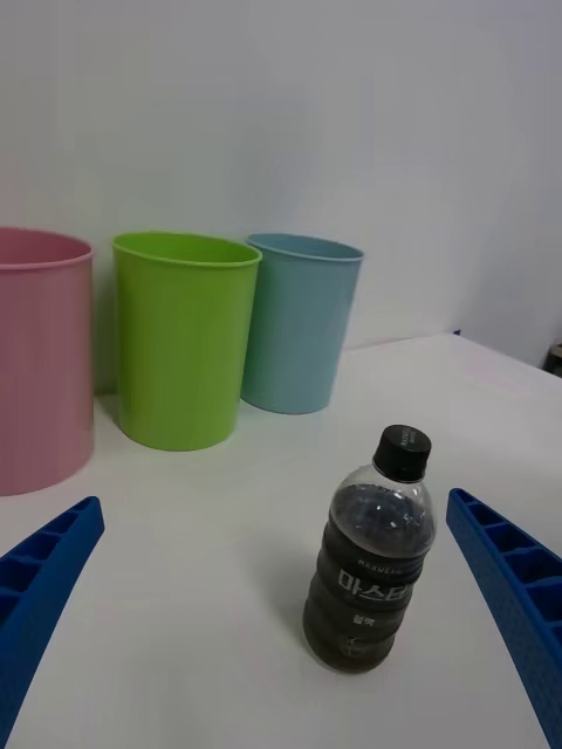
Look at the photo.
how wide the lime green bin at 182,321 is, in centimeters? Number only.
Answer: 14.2
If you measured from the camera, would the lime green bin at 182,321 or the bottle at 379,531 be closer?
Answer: bottle
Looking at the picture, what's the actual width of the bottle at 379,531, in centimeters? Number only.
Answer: 6.4
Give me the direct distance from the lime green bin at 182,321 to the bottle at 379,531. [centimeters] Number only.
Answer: 28.9
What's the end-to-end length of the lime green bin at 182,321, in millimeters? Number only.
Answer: 264
